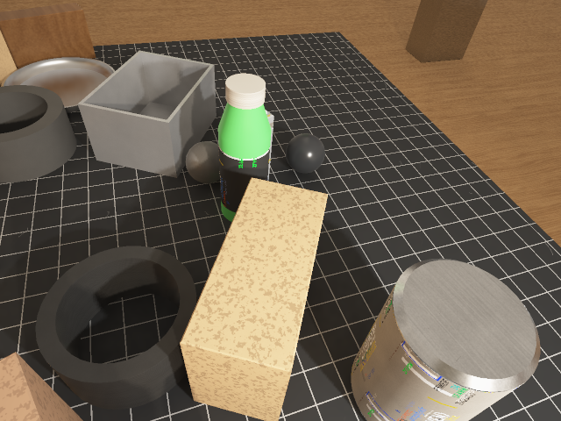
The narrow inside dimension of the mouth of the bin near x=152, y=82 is 8 cm.
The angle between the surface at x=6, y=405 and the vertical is 90°.
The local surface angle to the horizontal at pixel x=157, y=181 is 0°.
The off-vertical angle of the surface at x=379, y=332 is 0°.
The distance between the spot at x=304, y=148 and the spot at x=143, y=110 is 22 cm.
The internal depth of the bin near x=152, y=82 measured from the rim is 6 cm.
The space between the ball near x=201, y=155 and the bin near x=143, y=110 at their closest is 1 cm.
